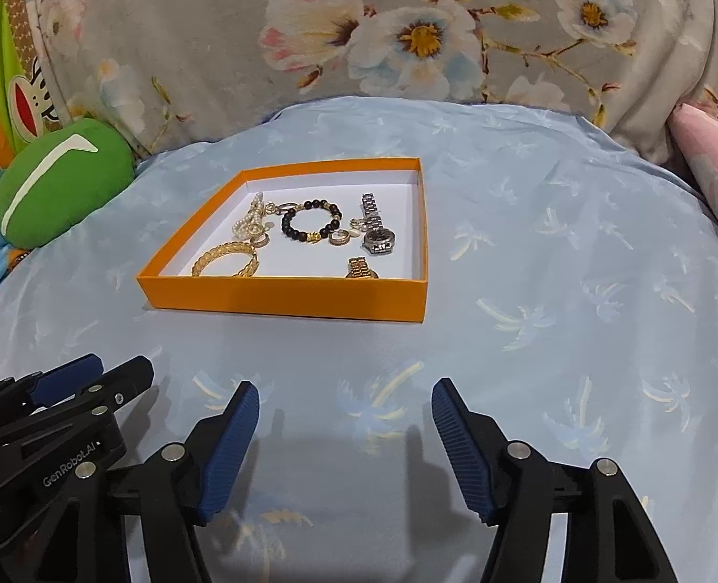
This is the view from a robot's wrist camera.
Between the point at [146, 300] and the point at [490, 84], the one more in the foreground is the point at [146, 300].
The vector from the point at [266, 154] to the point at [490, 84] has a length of 39 cm.
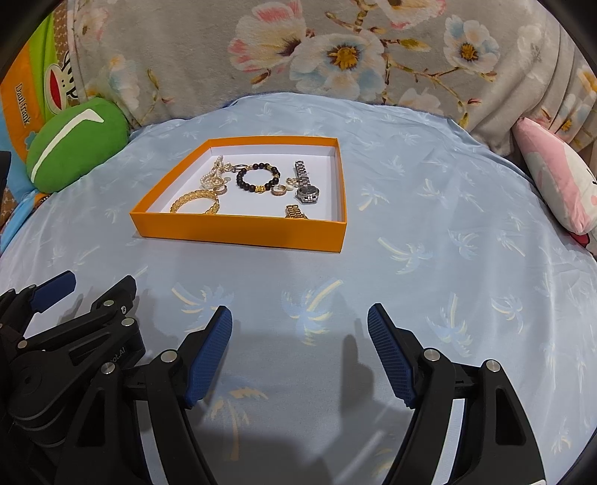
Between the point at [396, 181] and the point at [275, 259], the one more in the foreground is the point at [275, 259].
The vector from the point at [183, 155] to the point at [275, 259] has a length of 31 cm.
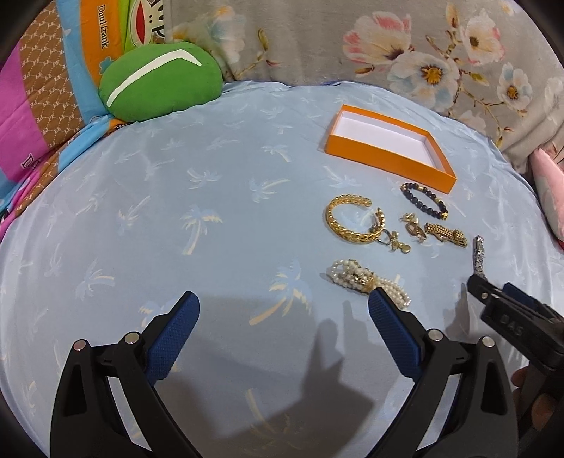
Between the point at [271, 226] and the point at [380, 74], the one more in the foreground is the point at [271, 226].
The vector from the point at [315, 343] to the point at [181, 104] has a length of 57 cm.
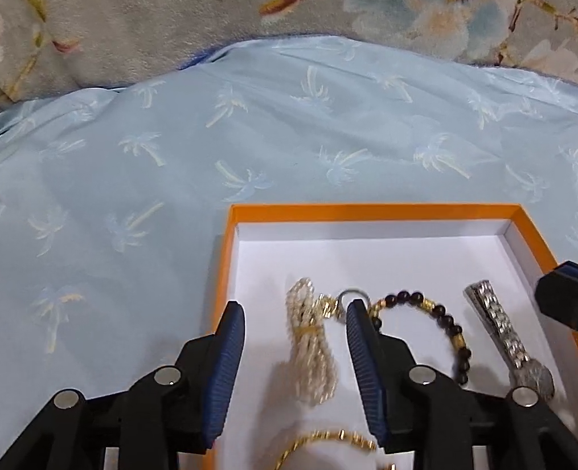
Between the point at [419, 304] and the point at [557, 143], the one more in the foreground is the point at [419, 304].
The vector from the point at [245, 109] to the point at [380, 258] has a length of 19 cm.
